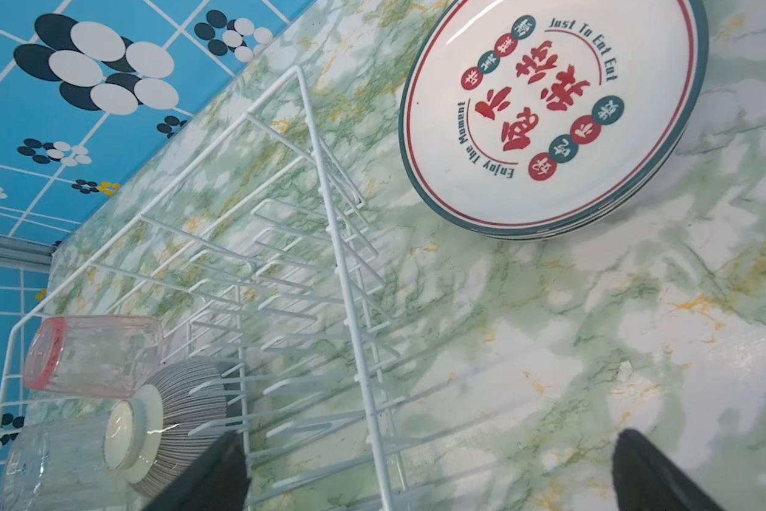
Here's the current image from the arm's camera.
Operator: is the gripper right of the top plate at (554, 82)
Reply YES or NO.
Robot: NO
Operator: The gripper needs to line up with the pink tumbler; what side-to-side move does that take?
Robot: 32.1cm to the left to line up with the pink tumbler.
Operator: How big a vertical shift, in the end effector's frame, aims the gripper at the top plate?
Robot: Target offset 4.1cm up.
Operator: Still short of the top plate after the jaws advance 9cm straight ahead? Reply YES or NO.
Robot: YES
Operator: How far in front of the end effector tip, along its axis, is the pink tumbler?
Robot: Still 23.6cm.
